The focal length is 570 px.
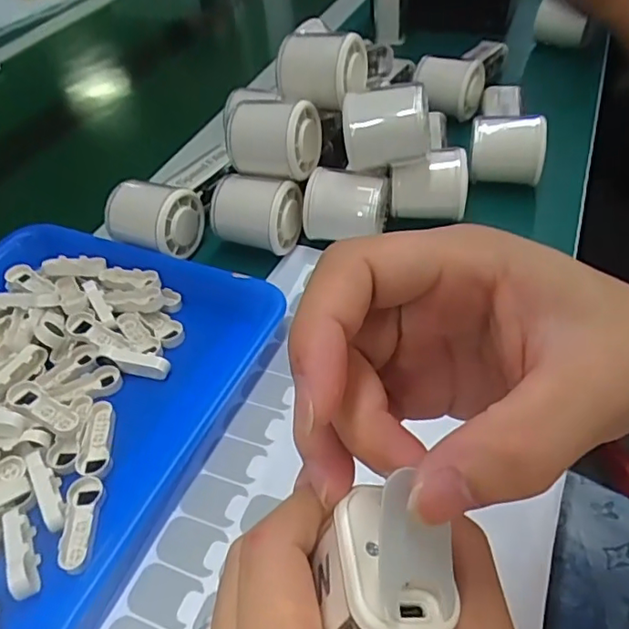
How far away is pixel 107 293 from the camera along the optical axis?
423mm

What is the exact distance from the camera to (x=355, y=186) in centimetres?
43.7

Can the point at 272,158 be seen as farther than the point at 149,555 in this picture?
Yes

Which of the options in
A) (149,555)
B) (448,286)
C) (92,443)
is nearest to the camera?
(448,286)

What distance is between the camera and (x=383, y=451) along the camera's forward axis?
150mm

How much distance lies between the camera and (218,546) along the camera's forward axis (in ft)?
0.978

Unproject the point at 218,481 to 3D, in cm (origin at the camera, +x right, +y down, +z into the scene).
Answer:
(-5.4, 9.4, 32.4)

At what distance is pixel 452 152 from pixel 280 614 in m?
0.388

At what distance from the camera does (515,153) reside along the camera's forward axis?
1.623 feet

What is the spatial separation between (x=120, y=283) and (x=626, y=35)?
68.7cm

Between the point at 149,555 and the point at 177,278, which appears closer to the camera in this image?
the point at 149,555

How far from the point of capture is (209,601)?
281mm

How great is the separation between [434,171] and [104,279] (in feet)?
0.878

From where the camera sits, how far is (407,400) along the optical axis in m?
0.194

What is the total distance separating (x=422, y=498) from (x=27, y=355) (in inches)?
12.64

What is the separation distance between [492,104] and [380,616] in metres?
0.581

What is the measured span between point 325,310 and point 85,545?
236 mm

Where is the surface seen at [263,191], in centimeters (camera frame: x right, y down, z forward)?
(-3.9, -9.5, 44.4)

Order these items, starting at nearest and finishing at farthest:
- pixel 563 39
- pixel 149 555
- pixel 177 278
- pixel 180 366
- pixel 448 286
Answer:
pixel 448 286
pixel 149 555
pixel 180 366
pixel 177 278
pixel 563 39

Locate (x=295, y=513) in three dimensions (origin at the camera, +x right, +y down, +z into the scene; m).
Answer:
(-0.005, 0.057, 0.163)

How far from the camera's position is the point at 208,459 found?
0.333 metres

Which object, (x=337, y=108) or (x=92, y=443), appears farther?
(x=337, y=108)

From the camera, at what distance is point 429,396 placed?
0.633ft
